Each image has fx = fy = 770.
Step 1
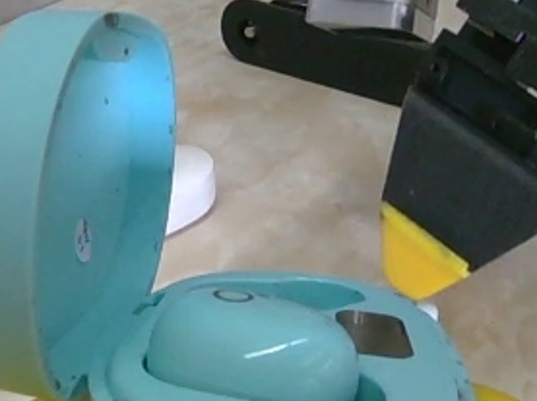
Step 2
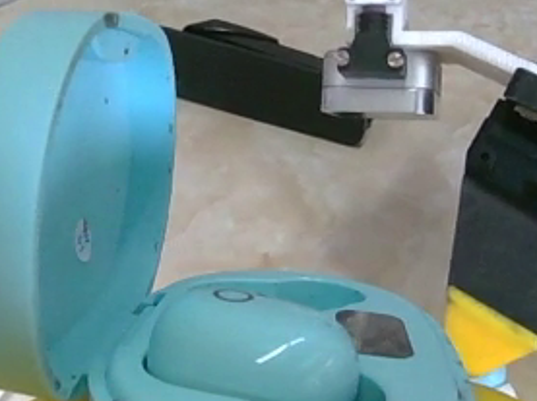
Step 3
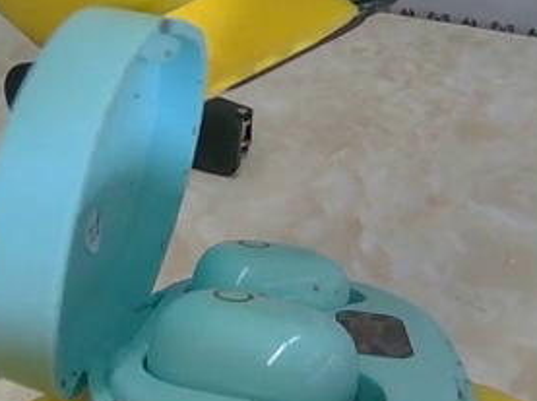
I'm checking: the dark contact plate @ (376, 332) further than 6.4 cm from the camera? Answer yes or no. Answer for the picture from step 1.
Yes

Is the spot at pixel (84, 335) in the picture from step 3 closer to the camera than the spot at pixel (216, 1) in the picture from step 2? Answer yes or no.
Yes

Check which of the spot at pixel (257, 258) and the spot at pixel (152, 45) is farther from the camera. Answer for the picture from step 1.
The spot at pixel (257, 258)

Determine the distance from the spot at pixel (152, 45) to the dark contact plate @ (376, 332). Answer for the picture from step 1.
4.6 cm

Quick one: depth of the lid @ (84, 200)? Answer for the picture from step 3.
6.3 cm

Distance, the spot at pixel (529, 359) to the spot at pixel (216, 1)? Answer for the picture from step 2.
40.2 cm

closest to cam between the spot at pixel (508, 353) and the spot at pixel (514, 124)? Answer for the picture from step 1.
The spot at pixel (514, 124)

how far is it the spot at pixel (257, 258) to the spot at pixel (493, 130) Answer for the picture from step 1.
14.4 cm

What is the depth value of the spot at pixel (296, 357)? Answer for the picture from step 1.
7.4 cm

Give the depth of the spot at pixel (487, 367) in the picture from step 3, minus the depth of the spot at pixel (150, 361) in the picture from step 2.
23.9 cm

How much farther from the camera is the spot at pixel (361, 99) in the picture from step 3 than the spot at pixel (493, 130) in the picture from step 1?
27.7 cm

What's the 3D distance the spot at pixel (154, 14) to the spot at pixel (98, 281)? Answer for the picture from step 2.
52.4 cm

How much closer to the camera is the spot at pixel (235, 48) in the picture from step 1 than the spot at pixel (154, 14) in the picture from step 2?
8.0 cm

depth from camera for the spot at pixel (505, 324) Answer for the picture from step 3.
33.6 cm

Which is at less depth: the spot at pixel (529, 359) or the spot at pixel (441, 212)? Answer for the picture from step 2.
The spot at pixel (529, 359)

